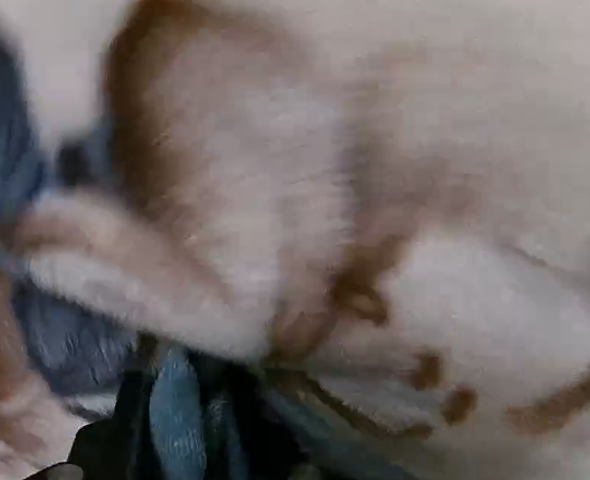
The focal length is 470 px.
measured distance the surface at (515, 73) to the surface at (196, 336) (mm):
86
measured distance the surface at (488, 177) to the surface at (203, 316) (mm):
66
measured distance the surface at (376, 197) to the surface at (468, 149) (mm):
20
sensor-to-surface at (515, 73) distance (mm):
76
